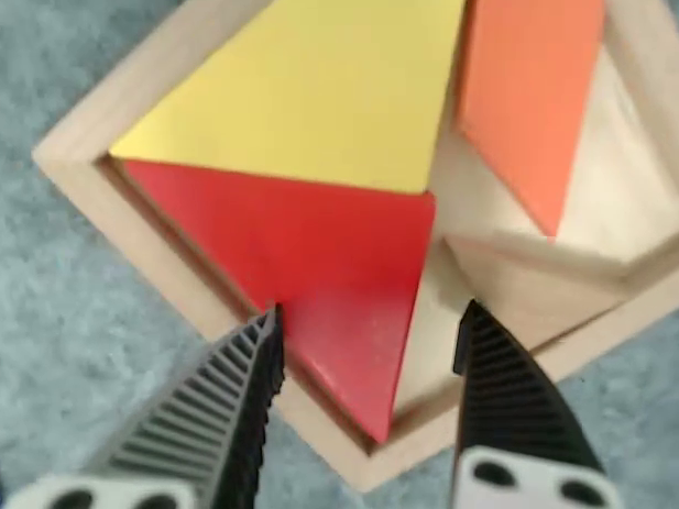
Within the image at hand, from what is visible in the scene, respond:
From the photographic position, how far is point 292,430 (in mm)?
138

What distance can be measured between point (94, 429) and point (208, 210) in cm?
7.3

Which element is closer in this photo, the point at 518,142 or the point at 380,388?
the point at 518,142

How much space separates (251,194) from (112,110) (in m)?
0.031

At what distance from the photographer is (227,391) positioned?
9.6 centimetres

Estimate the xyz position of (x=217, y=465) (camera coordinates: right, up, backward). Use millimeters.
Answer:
(-19, -33, -79)

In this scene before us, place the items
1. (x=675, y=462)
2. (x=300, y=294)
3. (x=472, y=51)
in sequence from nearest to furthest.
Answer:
(x=472, y=51) < (x=300, y=294) < (x=675, y=462)

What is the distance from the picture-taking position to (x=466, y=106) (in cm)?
9.9

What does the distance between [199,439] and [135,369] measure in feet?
0.172

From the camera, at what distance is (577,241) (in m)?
0.120

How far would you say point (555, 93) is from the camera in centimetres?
9.9

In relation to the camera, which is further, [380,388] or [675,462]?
[675,462]

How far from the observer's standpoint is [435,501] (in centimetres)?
14.9

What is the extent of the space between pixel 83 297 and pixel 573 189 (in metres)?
0.118

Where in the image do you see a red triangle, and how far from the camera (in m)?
[324,254], 0.111 m

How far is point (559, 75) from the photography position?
0.097m

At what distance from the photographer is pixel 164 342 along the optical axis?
0.411 ft

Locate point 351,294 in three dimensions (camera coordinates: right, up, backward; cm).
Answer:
(0.3, -0.9, -11.5)

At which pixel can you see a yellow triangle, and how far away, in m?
[315, 90], 0.097 m
